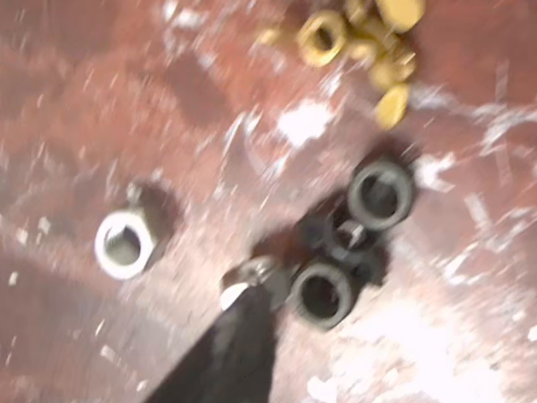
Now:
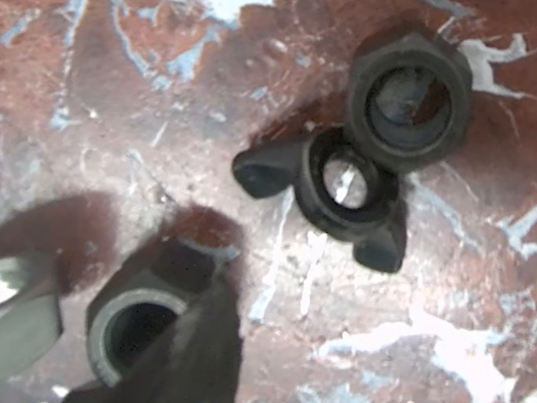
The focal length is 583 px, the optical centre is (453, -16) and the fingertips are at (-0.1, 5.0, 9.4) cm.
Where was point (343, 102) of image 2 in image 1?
[349, 192]
